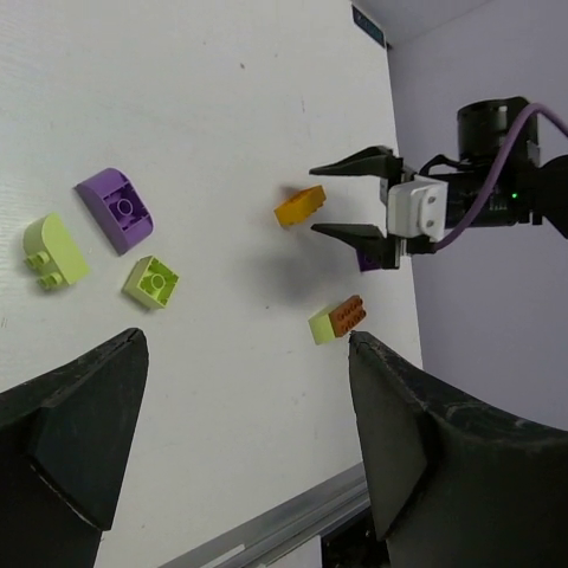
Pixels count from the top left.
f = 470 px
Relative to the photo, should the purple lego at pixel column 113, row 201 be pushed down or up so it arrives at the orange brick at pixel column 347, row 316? Down.
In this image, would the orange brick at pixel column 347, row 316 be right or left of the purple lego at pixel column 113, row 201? Right.
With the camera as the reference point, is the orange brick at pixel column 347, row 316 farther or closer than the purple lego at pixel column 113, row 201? Farther.
